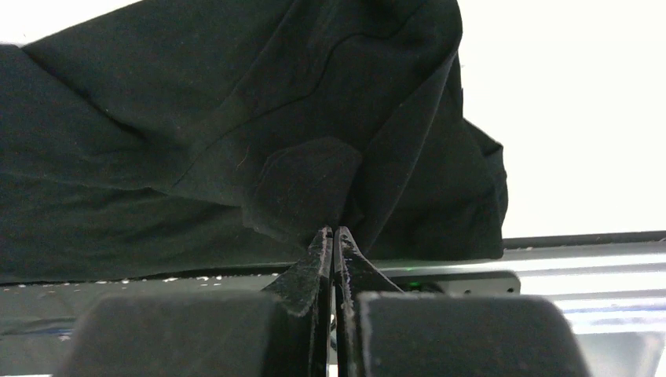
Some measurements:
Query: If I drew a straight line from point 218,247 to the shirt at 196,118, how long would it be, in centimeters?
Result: 12.1 centimeters
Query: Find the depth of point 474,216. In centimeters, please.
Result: 28.6 centimeters
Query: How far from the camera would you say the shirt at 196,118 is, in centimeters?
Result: 27.1 centimeters
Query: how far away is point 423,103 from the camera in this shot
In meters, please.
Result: 0.232 meters
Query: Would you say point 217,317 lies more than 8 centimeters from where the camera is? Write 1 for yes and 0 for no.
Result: 0
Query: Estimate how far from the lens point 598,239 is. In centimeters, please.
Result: 30.6 centimeters
